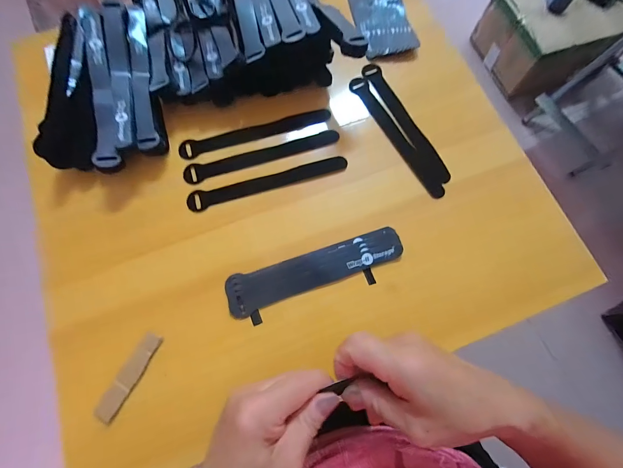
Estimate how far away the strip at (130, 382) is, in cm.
30.0
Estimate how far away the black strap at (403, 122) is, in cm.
39.7
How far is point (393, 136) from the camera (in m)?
0.387
